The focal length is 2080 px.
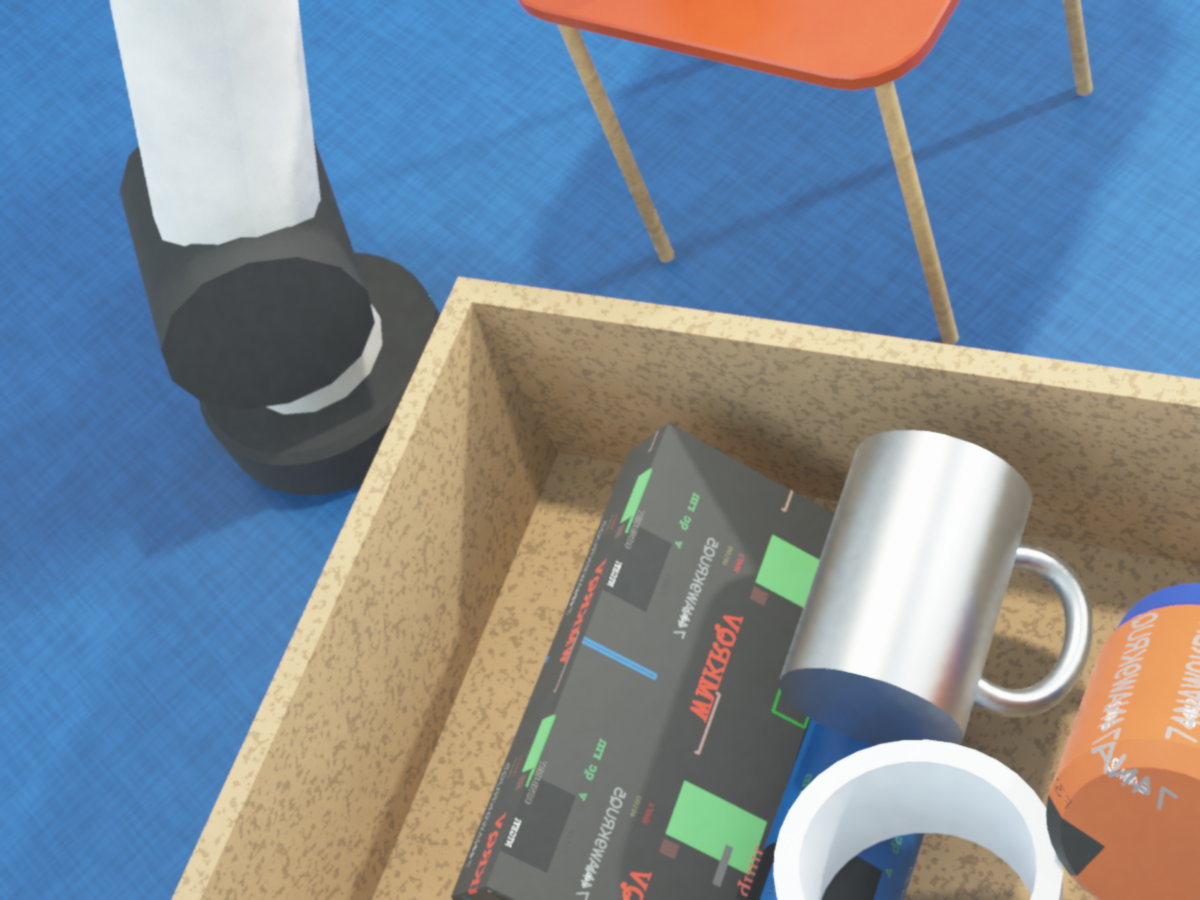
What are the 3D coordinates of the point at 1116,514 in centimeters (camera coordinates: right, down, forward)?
(20.0, 2.5, 80.4)

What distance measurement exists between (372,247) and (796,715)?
36.7 centimetres

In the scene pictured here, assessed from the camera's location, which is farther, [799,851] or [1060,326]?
[1060,326]

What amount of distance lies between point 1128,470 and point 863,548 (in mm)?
120

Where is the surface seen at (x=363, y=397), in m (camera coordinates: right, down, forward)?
(-0.107, -0.024, 0.940)

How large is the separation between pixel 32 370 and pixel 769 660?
1.500ft

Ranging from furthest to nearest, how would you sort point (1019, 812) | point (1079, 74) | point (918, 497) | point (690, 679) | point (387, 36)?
point (387, 36) > point (1079, 74) > point (690, 679) > point (918, 497) > point (1019, 812)

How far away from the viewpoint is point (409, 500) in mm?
818

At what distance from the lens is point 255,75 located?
2.590ft

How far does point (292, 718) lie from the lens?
30.12 inches

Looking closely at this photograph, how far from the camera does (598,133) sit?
1.033 metres

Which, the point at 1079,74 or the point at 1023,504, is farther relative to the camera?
the point at 1079,74

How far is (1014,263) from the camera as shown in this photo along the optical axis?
919mm

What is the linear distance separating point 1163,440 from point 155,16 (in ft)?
1.303

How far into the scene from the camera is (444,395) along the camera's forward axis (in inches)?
32.69

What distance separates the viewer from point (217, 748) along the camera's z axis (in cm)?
90.5

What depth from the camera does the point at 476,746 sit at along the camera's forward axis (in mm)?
865
